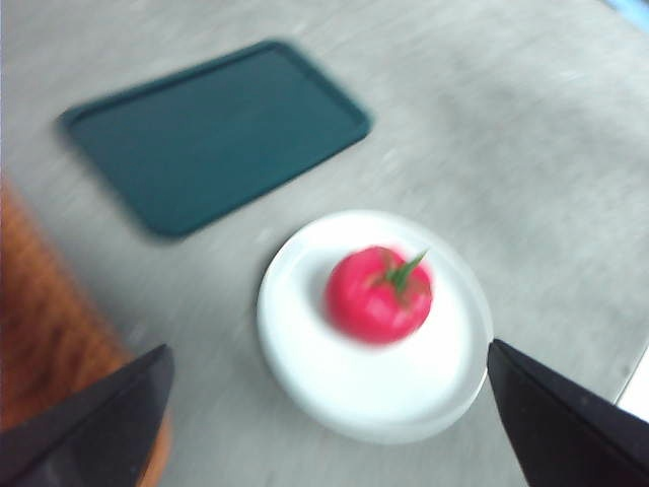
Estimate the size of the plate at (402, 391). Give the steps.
True size ≈ 18.7 cm
Opposite edges: (289, 240), (461, 413)
Size in the image = √((461 − 289)² + (413 − 240)²) = 244 px
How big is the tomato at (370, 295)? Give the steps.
True size ≈ 8.0 cm
Opposite edges: (325, 295), (432, 295)
Size in the image = 432 − 325 = 107 px
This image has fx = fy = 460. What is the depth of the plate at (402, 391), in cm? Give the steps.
Distance = focal length × true size ÷ size in the image = 460 × 18.7 ÷ 244 = 35.3 cm
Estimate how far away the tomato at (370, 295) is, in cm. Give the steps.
Distance = focal length × true size ÷ size in the image = 460 × 8.0 ÷ 107 = 34.4 cm
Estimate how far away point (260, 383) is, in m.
0.33
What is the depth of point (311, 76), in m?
0.51
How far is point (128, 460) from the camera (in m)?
0.10
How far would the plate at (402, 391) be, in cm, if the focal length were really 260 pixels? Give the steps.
Distance = focal length × true size ÷ size in the image = 260 × 18.7 ÷ 244 = 19.9 cm
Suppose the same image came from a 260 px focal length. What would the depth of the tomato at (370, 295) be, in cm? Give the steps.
Distance = focal length × true size ÷ size in the image = 260 × 8.0 ÷ 107 = 19.4 cm
